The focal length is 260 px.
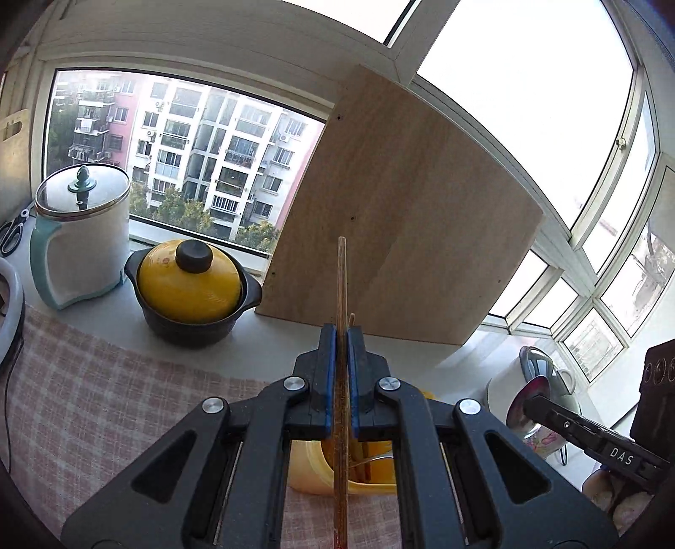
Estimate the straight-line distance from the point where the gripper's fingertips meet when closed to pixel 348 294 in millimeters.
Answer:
313

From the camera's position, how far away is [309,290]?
41.9 centimetres

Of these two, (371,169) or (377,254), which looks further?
(377,254)

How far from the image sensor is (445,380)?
0.491 metres

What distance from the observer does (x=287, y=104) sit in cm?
33.2

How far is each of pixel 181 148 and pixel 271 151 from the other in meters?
0.166

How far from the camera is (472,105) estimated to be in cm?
39.9

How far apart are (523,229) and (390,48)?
464 millimetres

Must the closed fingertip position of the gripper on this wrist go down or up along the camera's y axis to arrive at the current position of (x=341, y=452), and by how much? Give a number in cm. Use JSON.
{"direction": "down", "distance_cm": 5.7}

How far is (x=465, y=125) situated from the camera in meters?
0.399

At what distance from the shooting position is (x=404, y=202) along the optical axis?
14.90 inches

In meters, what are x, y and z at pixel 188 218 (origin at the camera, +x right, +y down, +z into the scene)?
(-0.292, -0.093, 0.438)

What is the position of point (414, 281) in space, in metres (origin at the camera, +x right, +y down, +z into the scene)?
(0.139, 0.027, 0.465)

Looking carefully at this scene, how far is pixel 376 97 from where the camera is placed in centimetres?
28.9

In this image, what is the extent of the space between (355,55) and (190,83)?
0.264 metres

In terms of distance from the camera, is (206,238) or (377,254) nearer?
(377,254)

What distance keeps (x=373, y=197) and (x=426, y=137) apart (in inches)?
4.76

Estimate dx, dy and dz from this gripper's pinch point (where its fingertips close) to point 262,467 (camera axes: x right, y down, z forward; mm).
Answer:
(-17, 11, -86)

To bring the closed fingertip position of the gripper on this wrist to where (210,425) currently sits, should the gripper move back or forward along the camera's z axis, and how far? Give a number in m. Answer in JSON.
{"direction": "back", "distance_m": 0.075}

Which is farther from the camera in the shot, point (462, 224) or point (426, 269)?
point (426, 269)

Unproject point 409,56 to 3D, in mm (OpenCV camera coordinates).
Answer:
(103, -309, 279)

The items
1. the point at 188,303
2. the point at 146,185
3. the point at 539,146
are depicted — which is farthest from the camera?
the point at 539,146

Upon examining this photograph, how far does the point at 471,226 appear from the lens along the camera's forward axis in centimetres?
43.5

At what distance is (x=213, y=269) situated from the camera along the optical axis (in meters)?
0.308

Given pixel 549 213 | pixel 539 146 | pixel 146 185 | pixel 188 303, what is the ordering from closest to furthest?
1. pixel 188 303
2. pixel 146 185
3. pixel 539 146
4. pixel 549 213

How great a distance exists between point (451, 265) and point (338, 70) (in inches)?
15.40

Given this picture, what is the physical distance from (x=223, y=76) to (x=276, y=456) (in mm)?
410
